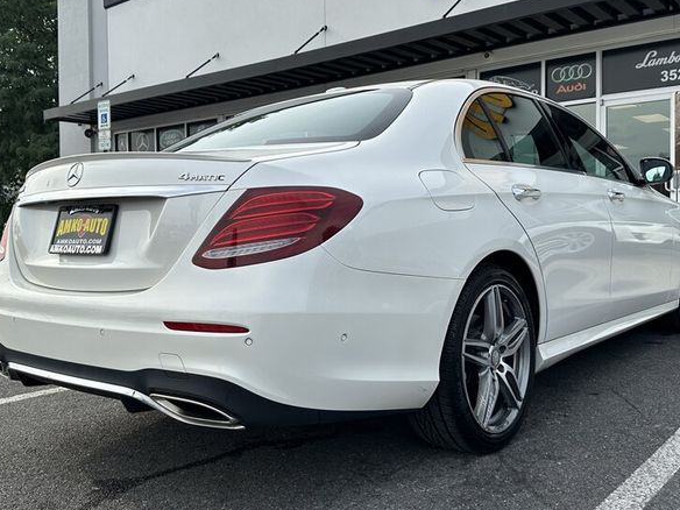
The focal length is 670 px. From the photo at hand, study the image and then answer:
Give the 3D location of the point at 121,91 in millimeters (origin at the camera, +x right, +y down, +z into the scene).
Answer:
(-5621, -4214, 17192)

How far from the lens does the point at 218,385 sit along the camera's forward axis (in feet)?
6.65

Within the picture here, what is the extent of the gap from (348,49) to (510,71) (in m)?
2.69

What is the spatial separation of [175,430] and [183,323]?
134 centimetres

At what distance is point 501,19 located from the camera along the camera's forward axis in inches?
361

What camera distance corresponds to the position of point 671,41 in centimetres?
930

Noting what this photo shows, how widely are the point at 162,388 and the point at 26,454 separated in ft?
4.23

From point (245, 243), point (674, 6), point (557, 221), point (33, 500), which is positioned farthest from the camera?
point (674, 6)

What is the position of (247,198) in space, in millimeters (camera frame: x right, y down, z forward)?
(-296, -181, 2135)

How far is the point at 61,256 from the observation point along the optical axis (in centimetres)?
252

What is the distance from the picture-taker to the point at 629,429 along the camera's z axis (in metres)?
3.04

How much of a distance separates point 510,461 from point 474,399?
28cm

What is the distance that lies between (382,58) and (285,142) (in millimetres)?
9177

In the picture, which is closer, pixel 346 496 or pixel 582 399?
pixel 346 496

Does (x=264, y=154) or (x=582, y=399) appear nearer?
(x=264, y=154)

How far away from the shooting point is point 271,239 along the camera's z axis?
2.08 m

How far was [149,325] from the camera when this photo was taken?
2152 mm

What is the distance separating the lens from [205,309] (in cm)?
206

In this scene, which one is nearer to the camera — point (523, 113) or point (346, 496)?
point (346, 496)

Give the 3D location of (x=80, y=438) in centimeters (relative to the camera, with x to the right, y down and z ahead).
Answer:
(-122, 87, 318)

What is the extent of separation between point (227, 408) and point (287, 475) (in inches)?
28.2

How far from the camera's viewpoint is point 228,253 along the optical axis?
2.10 m

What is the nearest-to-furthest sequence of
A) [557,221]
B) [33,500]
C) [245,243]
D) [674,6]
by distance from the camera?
[245,243], [33,500], [557,221], [674,6]
